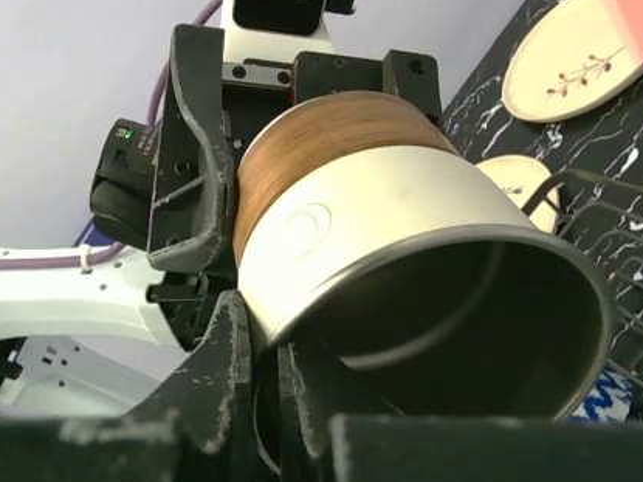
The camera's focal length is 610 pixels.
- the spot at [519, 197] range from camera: 645 mm
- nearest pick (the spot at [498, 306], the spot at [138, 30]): The spot at [498, 306]
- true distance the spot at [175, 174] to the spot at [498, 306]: 127 mm
